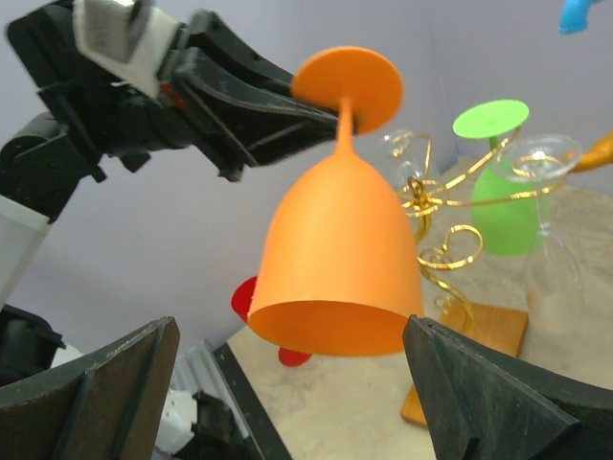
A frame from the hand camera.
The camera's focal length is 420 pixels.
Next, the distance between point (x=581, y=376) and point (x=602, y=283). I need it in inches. About 6.3 inches apart.
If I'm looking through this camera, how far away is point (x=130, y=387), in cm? 10.4 centimetres from the camera.
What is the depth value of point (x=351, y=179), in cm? Estimated at 21.0 centimetres.
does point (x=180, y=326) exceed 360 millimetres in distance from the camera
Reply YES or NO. YES
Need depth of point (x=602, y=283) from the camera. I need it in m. Close to 0.621 metres.
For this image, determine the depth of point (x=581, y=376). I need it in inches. Estimated at 21.2 inches.
